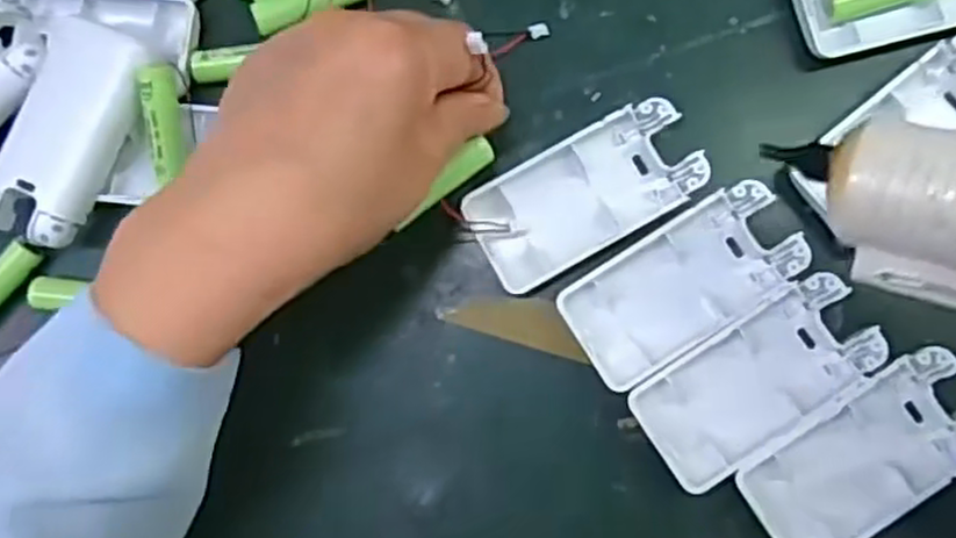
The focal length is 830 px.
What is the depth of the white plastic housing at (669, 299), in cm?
33.1
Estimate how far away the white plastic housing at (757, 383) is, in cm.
32.4
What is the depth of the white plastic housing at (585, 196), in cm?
34.0
